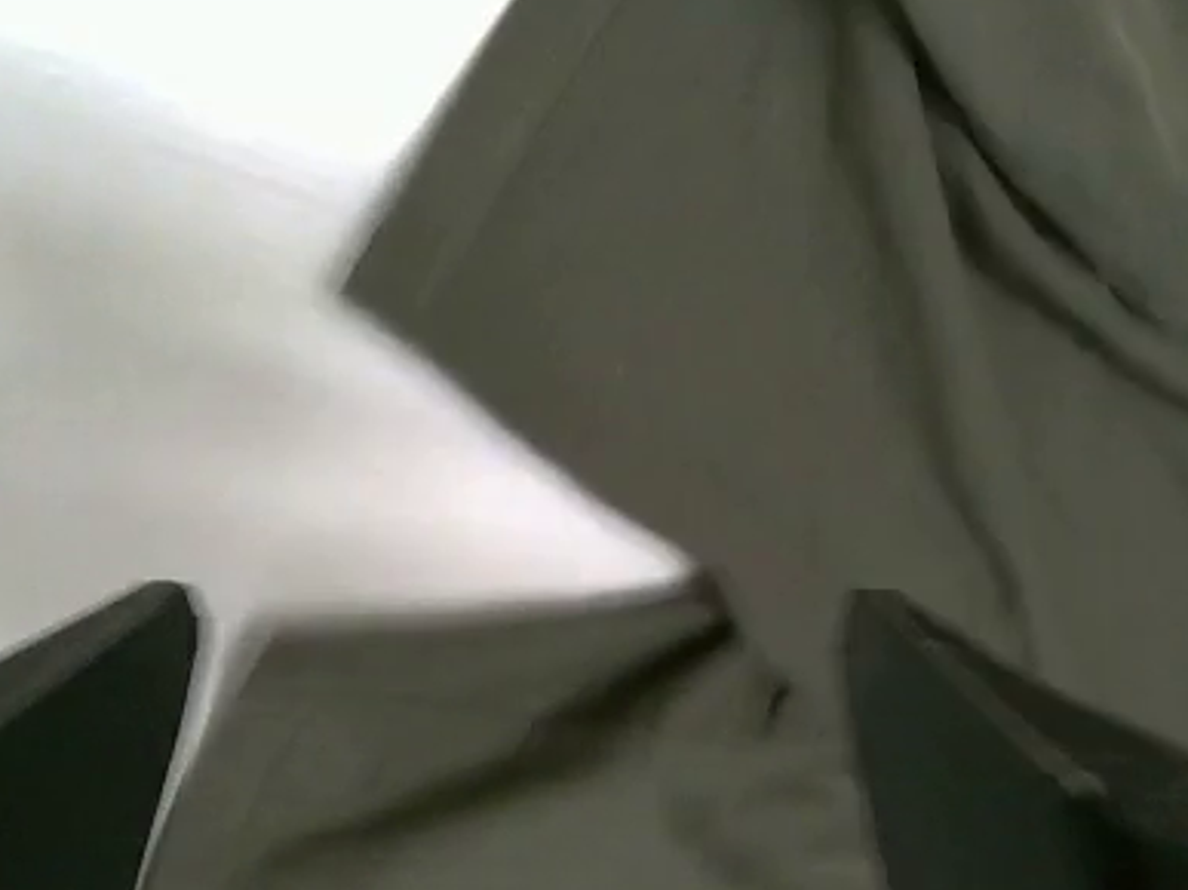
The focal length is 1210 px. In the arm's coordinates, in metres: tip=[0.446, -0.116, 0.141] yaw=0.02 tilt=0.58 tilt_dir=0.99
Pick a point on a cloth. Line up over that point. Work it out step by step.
Cloth: pixel (882, 207)
Spot straight below the gripper: (330, 326)
Offset right in the picture ≈ 0.132 m
Offset up in the picture ≈ 0.018 m
Picture right, in the arm's axes = (cos(yaw), sin(yaw)) = (cos(0.02), sin(0.02)) = (1.000, 0.020)
Picture up, in the arm's axes = (-sin(yaw), cos(yaw)) = (-0.020, 1.000)
Move = offset right × picture right + offset up × picture up = 0.132 × (1.000, 0.020) + 0.018 × (-0.020, 1.000) = (0.132, 0.021) m
Target = tip + move = (0.446, -0.116) + (0.132, 0.021) = (0.578, -0.095) m
Length of the move = √(0.132² + 0.021²) = 0.134 m
Lined up before the move (within 0.02 m)? 0.134 ≥ 0.02, so no
